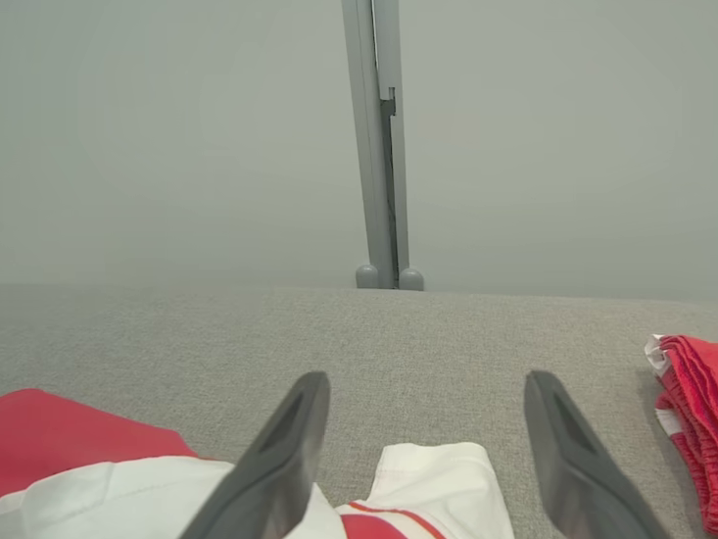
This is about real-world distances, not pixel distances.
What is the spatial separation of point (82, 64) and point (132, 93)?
0.251 ft

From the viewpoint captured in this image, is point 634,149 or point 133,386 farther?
point 634,149

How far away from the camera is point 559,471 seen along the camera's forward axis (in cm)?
7.4

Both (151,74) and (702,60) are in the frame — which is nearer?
(702,60)

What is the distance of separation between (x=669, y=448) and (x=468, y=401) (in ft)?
0.391

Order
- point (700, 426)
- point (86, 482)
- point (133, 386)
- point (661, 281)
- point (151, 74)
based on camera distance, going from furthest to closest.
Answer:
point (151, 74), point (661, 281), point (133, 386), point (700, 426), point (86, 482)

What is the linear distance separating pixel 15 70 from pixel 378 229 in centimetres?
58.1

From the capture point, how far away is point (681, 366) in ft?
0.811

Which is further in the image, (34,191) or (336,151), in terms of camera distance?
(34,191)

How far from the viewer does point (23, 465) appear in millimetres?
227

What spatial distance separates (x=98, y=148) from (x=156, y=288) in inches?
16.34

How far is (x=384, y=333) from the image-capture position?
0.387 metres

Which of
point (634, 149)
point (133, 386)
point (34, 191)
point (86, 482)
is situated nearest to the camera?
point (86, 482)

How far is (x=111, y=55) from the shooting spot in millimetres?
759

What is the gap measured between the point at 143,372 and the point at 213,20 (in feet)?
1.731

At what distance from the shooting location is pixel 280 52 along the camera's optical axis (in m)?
0.704

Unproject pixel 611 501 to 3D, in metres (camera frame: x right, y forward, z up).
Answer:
(0.038, 0.066, -0.035)

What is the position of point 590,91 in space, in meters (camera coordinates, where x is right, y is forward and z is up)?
(0.290, 0.610, 0.223)

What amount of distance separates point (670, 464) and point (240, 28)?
70.4cm

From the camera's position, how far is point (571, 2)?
57.9 centimetres

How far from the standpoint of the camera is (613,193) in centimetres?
65.1

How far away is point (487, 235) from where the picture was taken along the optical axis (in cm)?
72.9

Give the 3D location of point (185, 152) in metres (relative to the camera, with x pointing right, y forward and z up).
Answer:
(-0.259, 0.800, 0.173)
